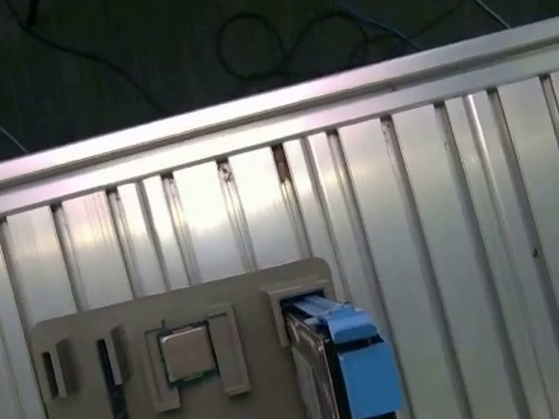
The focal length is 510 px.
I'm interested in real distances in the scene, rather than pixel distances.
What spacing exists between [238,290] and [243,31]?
1026 millimetres

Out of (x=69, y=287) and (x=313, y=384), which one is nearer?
(x=313, y=384)

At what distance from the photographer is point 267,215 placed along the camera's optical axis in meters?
0.355

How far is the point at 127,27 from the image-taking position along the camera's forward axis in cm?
121.2

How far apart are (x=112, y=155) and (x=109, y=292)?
96 mm

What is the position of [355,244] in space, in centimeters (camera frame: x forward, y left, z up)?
(36.0, -5.2, -2.5)

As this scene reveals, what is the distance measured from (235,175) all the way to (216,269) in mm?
67

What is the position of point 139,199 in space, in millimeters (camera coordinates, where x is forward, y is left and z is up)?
(347, 98, 7)

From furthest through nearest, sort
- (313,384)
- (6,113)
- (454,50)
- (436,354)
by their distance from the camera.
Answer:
(6,113) > (454,50) > (436,354) > (313,384)

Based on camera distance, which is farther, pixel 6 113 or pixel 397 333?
pixel 6 113

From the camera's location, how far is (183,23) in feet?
4.028

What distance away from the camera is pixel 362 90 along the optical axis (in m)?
0.374

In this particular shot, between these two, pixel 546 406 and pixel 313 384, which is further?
pixel 546 406

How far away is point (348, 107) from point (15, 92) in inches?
42.07

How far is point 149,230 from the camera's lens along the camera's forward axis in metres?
0.346

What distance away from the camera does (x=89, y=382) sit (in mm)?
319

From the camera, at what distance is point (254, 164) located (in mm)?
358

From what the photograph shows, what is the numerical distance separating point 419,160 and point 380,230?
0.058 metres

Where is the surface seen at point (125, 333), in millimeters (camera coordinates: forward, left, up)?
(325, 103, -83)

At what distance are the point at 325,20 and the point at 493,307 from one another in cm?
104.3

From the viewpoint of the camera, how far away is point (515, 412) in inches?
14.11

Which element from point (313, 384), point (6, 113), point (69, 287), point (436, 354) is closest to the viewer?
point (313, 384)

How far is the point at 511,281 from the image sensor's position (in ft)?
1.211
